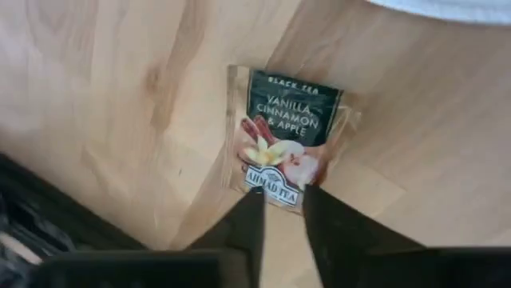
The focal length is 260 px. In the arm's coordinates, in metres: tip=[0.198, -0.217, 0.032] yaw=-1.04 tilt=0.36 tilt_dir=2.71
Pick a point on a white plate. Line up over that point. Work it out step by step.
White plate: at (461, 14)
Going straight down, the gripper lands at: (292, 161)
Offset right in the image: about 0.054 m
Offset up in the image: about 0.066 m
Image right, in the arm's axes = (cos(yaw), sin(yaw)) = (cos(-1.04), sin(-1.04)) = (0.506, -0.862)
Image up, in the arm's axes = (-sin(yaw), cos(yaw)) = (0.862, 0.506)
Move = offset right * image right + offset up * image up = 0.054 * (0.506, -0.862) + 0.066 * (0.862, 0.506) = (0.084, -0.013) m
New position = tip + move = (0.198, -0.217) + (0.084, -0.013) = (0.282, -0.230) m
Length of the move = sqrt(0.084^2 + (-0.013)^2) = 0.085 m
Lined up to begin with (within 0.02 m)? 0.085 >= 0.02, so no
